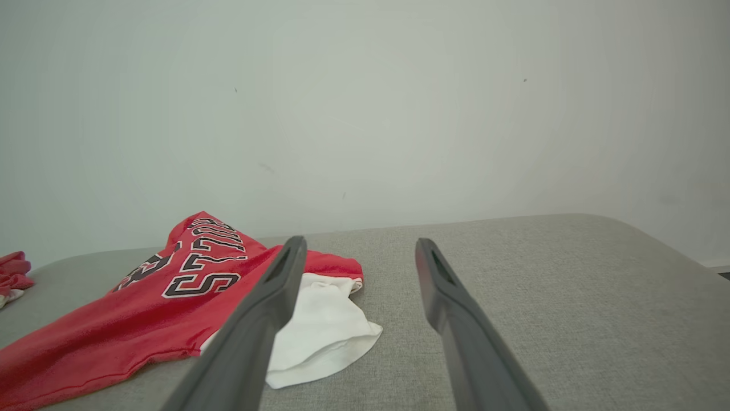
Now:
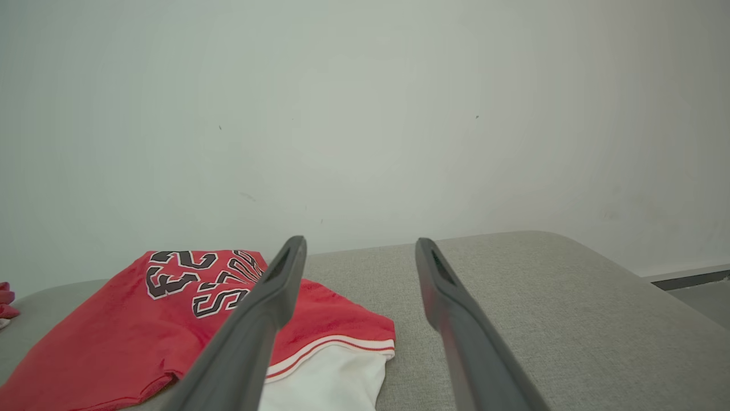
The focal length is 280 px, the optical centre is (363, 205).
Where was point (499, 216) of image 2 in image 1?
[541, 196]
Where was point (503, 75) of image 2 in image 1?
[560, 30]
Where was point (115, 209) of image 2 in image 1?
[132, 178]
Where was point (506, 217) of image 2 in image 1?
[548, 197]
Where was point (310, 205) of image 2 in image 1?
[332, 179]
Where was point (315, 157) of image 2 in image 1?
[338, 125]
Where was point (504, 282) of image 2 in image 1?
[560, 274]
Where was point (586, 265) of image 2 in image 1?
[655, 257]
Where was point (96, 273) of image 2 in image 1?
[117, 243]
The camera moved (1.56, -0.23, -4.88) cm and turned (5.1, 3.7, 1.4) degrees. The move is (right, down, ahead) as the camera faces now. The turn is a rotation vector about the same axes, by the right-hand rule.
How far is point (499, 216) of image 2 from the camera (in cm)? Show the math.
Same point in image 1: (541, 196)
Lens distortion: small
With the camera's turn undone = (541, 196) rotated by (-5.1, -3.7, -1.4) degrees = (517, 217)
Parallax in x = 517 - 499 = 18 px
Pixels from centre = 517 - 363 = 154 px
Depth = (focal length * move right - pixels from centre * move ahead) / parallax = (280 * 1.56 - 154 * (-4.88)) / 18 = (436.8 - (-751.52)) / 18 = 1188.32 / 18 = 66.0 cm
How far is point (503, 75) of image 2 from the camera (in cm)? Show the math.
Same point in image 1: (560, 30)
Lens distortion: too large to triangulate
Depth ≈ 56.4 cm
